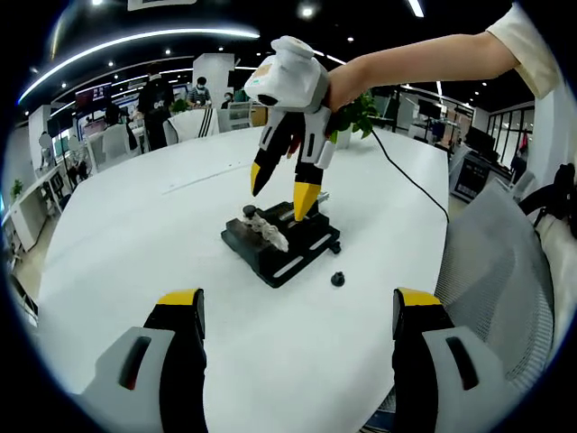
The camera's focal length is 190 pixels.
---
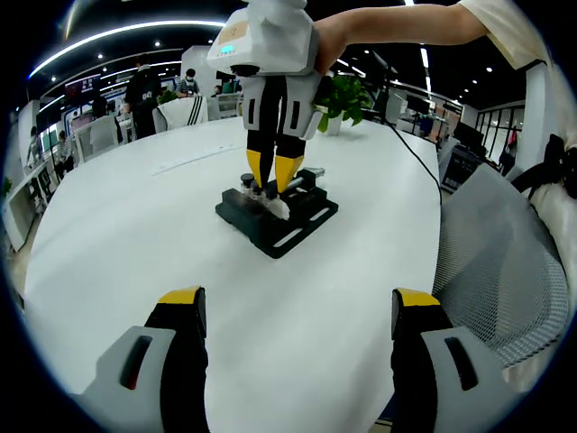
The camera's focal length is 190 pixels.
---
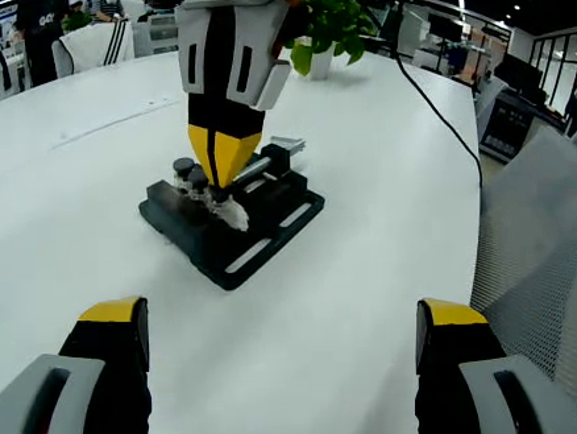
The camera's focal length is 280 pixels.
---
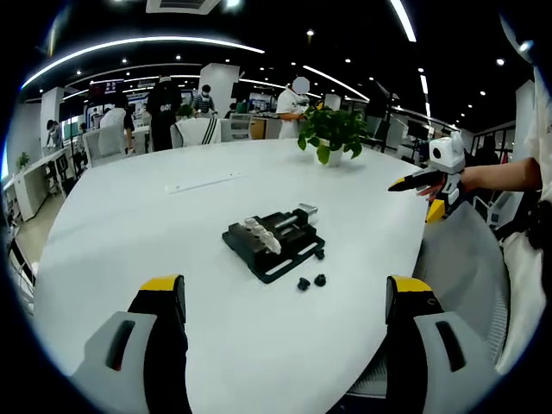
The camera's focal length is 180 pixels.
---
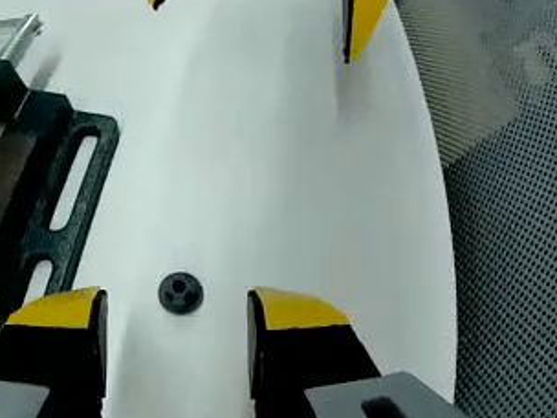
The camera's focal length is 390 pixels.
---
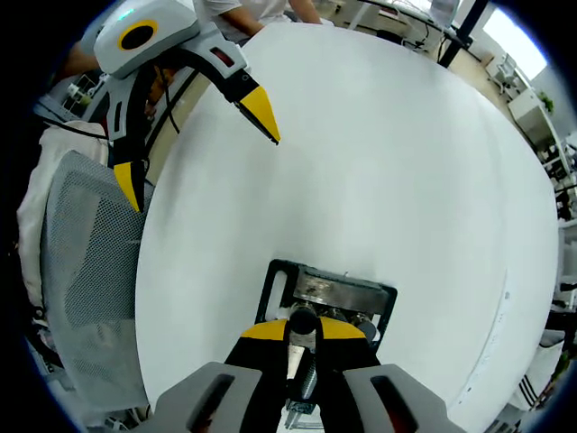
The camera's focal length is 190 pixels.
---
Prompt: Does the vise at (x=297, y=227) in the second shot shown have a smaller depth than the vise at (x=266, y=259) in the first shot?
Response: No

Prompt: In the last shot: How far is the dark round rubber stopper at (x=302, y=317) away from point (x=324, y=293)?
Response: About 31mm

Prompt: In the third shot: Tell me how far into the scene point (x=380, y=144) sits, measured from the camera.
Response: About 454mm

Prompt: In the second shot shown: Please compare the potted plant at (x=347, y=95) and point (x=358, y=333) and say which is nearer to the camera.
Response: Point (x=358, y=333)

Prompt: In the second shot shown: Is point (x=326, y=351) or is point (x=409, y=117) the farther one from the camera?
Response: Point (x=409, y=117)

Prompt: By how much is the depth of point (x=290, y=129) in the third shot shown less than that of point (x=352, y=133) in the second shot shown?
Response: 510mm

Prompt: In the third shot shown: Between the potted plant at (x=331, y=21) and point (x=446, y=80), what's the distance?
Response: About 1119mm

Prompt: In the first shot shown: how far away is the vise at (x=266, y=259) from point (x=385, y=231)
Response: About 230mm

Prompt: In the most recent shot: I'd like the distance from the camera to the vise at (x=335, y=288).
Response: About 143mm

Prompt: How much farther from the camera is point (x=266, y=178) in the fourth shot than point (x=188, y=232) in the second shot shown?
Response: 395mm

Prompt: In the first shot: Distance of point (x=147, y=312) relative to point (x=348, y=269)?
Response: About 282mm

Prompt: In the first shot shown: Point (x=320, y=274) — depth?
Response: About 246mm

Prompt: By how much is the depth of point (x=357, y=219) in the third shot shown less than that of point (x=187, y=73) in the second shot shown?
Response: 2381mm

